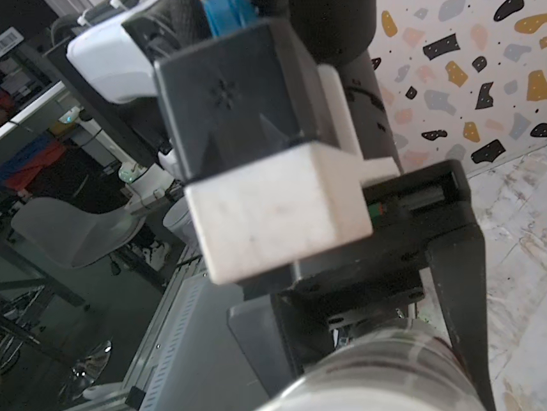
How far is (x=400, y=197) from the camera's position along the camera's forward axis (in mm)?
150

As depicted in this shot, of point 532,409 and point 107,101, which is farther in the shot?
point 107,101

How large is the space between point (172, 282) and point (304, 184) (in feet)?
3.259

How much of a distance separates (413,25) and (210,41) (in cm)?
60.9

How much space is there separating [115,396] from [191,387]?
15.8cm

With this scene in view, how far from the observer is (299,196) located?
0.086 meters

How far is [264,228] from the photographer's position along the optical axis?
89 millimetres

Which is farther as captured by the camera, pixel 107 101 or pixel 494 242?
pixel 494 242

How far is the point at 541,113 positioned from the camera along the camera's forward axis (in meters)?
0.626

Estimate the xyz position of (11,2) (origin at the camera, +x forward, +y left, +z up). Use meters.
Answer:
(0.836, 0.388, 0.293)

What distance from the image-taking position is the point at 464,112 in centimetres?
66.4

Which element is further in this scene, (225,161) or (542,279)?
(542,279)

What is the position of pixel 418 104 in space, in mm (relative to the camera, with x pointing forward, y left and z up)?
(678, -236, 156)

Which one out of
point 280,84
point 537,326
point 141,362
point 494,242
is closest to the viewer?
point 280,84

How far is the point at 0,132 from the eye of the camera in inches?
35.36

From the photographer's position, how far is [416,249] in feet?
0.474

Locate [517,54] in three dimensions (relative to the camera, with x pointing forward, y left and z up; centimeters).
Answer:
(59.2, -36.5, 21.6)

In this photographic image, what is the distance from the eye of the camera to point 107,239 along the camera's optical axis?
209.8cm

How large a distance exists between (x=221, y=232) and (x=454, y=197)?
9.0cm

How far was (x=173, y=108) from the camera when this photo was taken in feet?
0.308

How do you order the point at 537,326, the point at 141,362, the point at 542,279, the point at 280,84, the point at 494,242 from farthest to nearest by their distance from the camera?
the point at 141,362, the point at 494,242, the point at 542,279, the point at 537,326, the point at 280,84

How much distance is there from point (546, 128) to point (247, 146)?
72.3 cm

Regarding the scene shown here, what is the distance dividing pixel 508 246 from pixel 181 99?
0.520 metres
